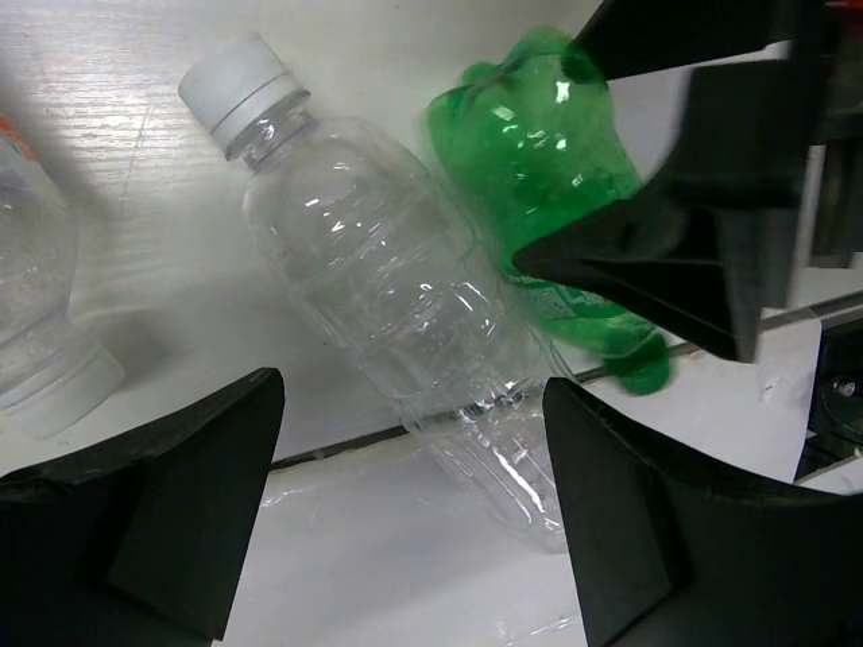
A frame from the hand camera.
Question: With respect to the image's vertical axis, is the bottle at 379,259 displaced down or up from the small white cap at 240,80?
[1] down
[2] up
Answer: 1

Question: Determine if the small white cap at 240,80 sits right or left of the bottle at 379,259 in the picture.
[1] left
[2] right
Answer: 1

